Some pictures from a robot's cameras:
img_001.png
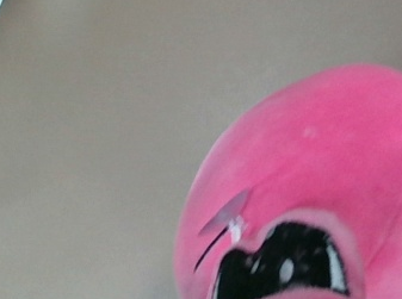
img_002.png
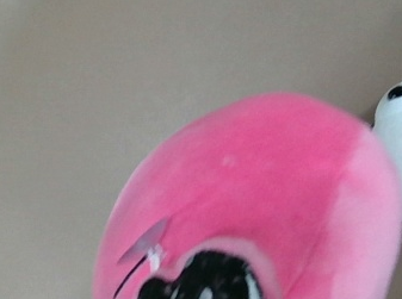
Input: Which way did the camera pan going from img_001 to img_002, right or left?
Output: right
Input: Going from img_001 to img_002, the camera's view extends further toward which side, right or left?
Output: right
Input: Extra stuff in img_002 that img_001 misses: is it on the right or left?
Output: right
